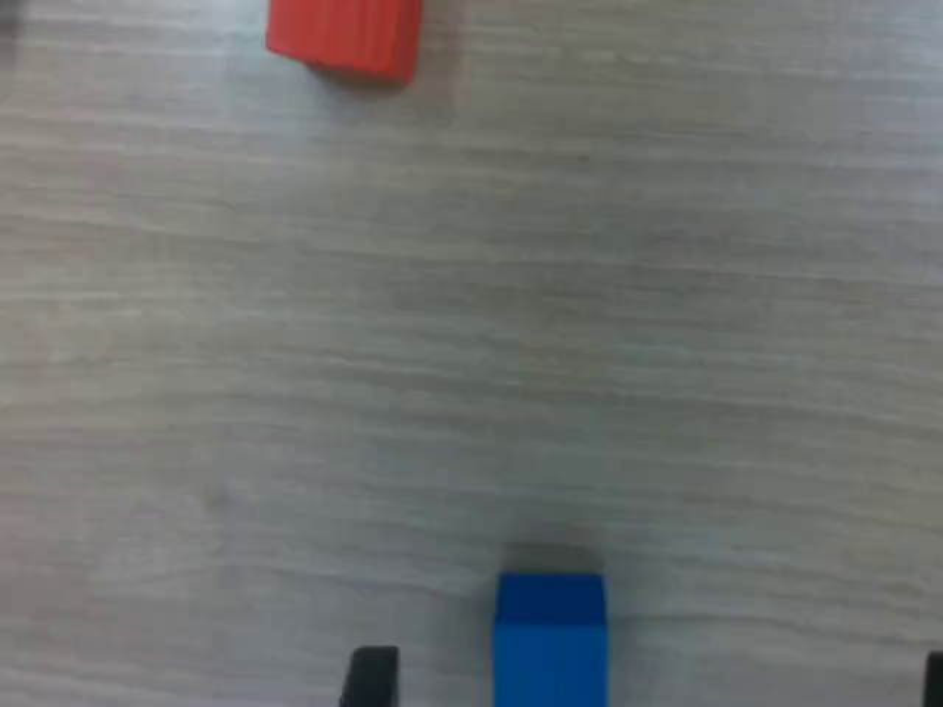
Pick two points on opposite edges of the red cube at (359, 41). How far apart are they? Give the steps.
Actual size: about 3.1 cm
Endpoints: (267, 41), (417, 41)
Size in the image = 417 - 267 = 150 px
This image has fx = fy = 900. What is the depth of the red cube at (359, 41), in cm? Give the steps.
Depth = focal length * actual size / size in the image = 900 * 3.1 / 150 = 18.6 cm
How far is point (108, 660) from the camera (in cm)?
23.7
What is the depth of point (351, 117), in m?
0.20
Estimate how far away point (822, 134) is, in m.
0.19
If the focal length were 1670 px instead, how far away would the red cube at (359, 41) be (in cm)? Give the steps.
Depth = focal length * actual size / size in the image = 1670 * 3.1 / 150 = 34.5 cm
